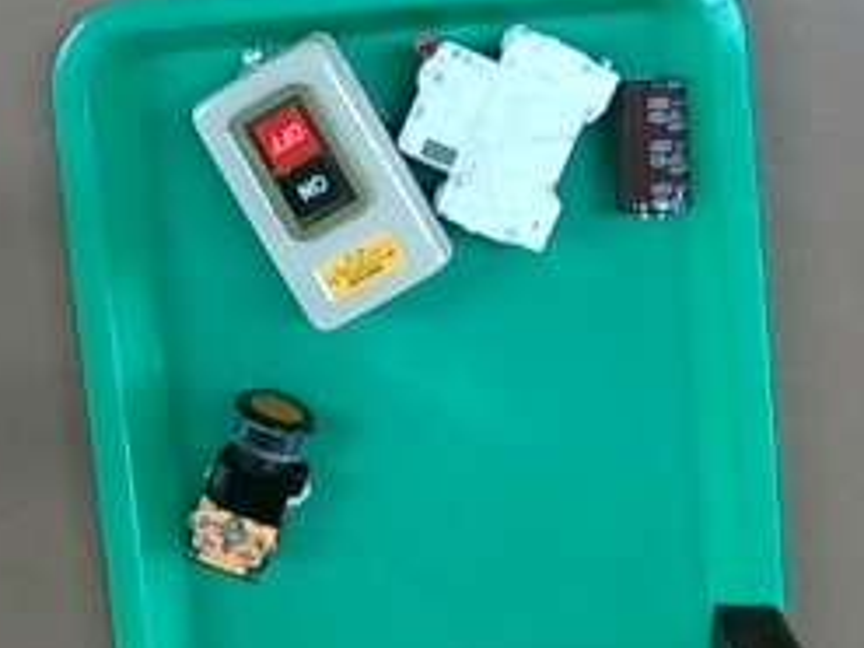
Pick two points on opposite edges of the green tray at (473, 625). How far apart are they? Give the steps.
Real size: about 26.4 cm
Edges: (88, 418), (768, 358)
Size in the image = sqrt((768 - 88)^2 + (418 - 358)^2) = 683 px
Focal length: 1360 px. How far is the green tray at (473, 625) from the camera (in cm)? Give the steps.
Distance = focal length * real size / size in the image = 1360 * 26.4 / 683 = 52.6 cm
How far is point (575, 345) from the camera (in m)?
0.546
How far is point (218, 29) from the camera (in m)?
0.519
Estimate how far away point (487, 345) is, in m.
0.546
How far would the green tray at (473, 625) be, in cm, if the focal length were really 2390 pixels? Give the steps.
Distance = focal length * real size / size in the image = 2390 * 26.4 / 683 = 92.4 cm
